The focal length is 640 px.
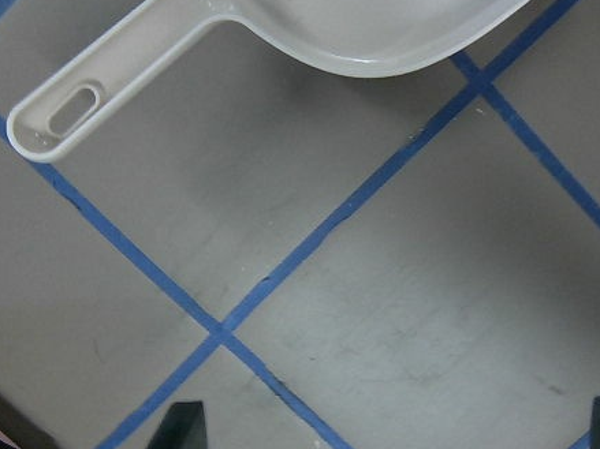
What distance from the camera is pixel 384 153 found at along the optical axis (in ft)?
1.348

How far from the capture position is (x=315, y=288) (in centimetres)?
42.8

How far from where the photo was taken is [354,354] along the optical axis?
434mm

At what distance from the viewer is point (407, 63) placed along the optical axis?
37.1cm

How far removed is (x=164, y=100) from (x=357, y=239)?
5.96 inches

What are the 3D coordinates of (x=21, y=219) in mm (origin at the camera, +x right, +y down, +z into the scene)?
(-182, -3, 434)

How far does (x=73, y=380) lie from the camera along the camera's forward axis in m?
0.450

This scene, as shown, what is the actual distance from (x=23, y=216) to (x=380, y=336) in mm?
248

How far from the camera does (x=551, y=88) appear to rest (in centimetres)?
39.7

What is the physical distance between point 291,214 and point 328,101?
0.077 m

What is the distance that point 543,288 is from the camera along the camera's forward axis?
1.370 feet

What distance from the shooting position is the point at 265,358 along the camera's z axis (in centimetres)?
43.9

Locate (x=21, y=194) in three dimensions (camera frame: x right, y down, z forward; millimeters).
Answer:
(-180, -19, 431)

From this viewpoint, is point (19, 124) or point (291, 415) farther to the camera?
point (291, 415)

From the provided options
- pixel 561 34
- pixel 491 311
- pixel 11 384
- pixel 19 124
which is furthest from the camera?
pixel 11 384

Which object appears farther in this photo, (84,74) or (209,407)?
(209,407)

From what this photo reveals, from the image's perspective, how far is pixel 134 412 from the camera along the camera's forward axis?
0.451 meters

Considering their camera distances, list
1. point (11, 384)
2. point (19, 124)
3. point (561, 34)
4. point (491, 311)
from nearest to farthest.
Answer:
point (19, 124) < point (561, 34) < point (491, 311) < point (11, 384)

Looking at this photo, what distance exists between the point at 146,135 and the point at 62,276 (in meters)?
0.111

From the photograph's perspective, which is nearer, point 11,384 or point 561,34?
point 561,34

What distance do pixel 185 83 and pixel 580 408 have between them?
0.345m

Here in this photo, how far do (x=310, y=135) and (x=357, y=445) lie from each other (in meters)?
0.218

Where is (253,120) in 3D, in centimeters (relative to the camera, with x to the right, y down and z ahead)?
(-2.9, -6.6, 41.4)
